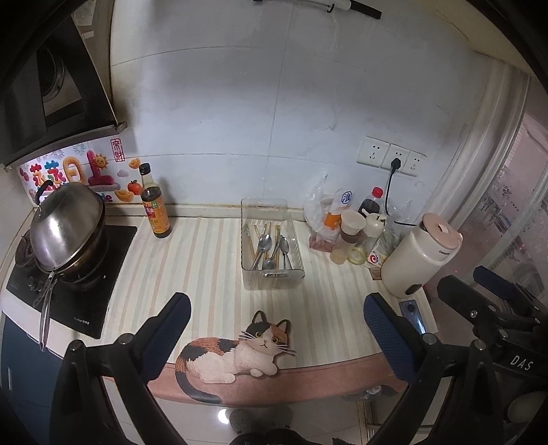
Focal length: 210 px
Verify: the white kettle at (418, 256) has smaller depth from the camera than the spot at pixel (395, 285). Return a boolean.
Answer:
true
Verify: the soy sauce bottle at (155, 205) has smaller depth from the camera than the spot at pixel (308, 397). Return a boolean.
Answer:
false
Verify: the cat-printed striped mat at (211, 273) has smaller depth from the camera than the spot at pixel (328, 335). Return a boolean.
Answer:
false
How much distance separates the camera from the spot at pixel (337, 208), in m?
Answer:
Roughly 0.601 metres from the viewpoint.
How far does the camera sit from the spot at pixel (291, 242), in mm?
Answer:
Somewhere near 652 millimetres.
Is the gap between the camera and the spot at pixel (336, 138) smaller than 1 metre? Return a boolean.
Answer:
true
